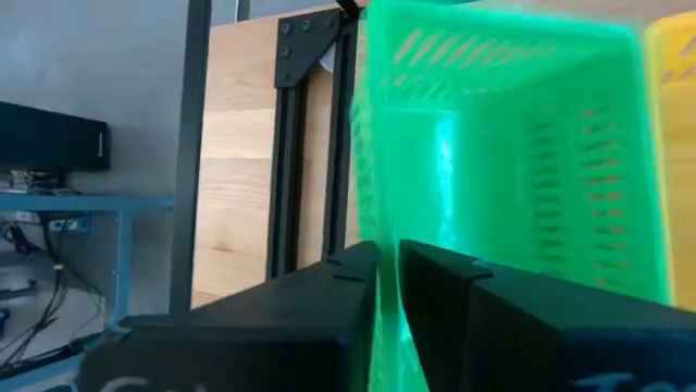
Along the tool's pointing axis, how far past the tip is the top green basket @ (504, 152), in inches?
3.7 in
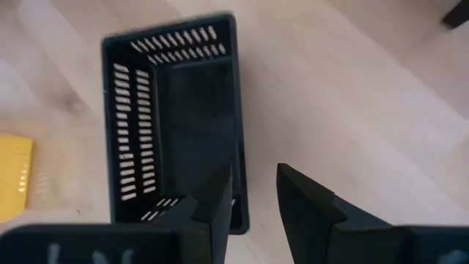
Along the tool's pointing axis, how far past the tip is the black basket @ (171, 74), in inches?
5.9 in
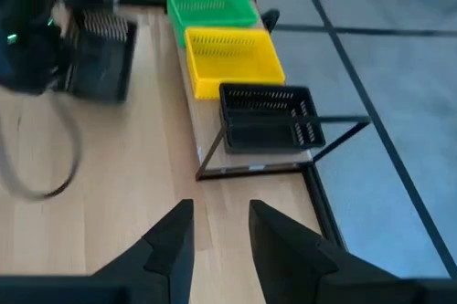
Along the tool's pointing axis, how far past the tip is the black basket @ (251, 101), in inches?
16.4 in
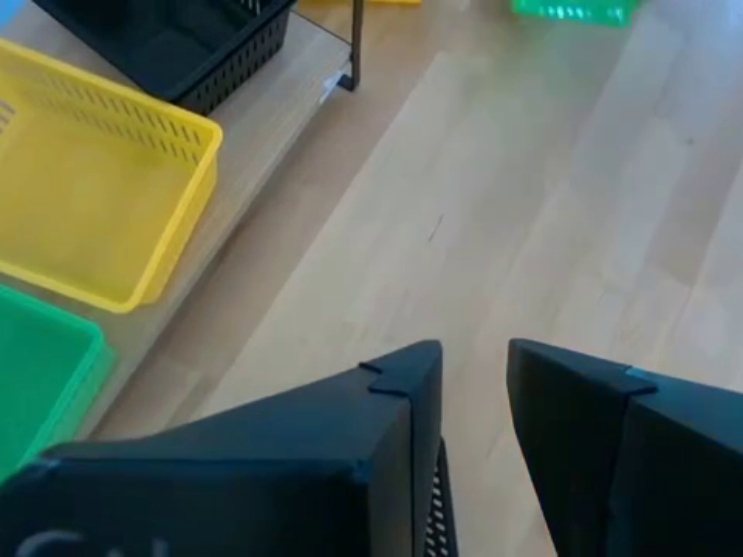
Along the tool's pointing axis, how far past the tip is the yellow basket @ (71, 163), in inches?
8.2 in
